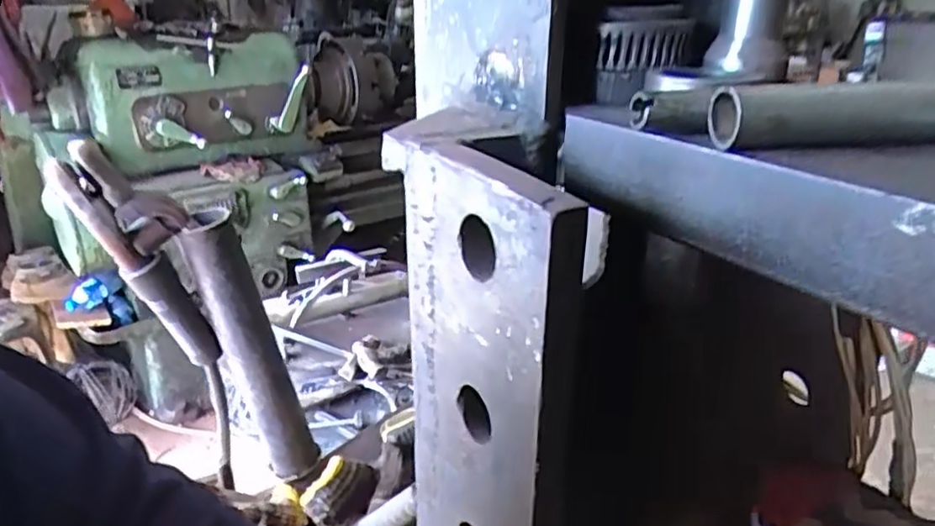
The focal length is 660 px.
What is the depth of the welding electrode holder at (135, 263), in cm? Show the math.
Edges: (52, 158), (215, 363)
True size ≈ 22.7 cm
Size in pixels = √((215 - 52)² + (363 - 158)²) = 262 px
Distance = focal length × true size / size in pixels = 660 × 22.7 / 262 = 57.2 cm
